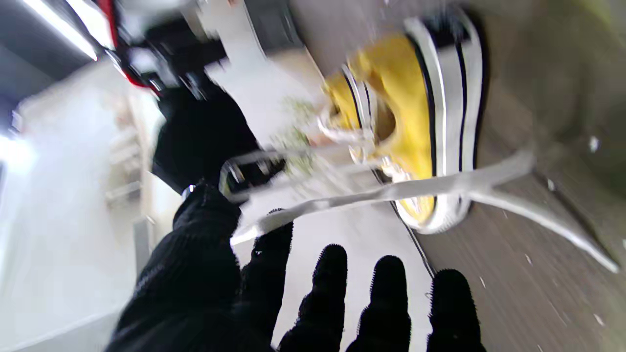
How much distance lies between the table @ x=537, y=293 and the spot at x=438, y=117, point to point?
About 0.163 m.
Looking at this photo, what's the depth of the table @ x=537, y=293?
About 0.205 m.
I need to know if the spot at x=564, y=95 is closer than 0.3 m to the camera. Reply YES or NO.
YES.
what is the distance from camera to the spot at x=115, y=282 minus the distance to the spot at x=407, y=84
About 0.416 m.
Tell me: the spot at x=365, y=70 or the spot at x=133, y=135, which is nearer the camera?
The spot at x=365, y=70.
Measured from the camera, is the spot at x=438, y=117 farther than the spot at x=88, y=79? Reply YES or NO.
NO.
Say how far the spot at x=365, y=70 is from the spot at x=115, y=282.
About 0.667 m.
